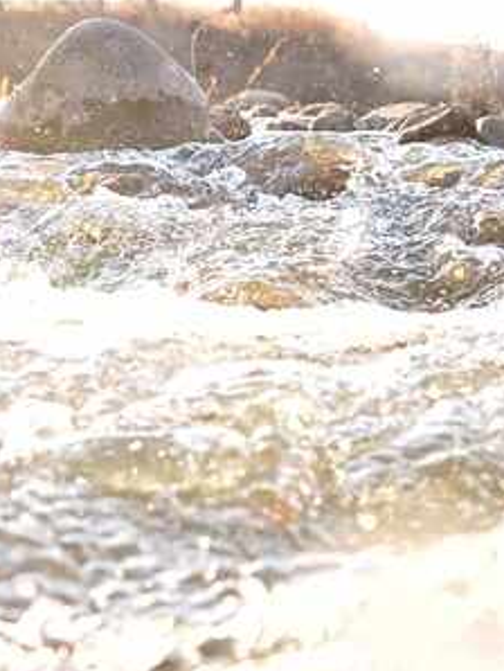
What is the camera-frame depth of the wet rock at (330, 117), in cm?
870.3
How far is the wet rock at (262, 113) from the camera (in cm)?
1018.8
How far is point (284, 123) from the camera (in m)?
8.383
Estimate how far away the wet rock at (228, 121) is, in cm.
723.2
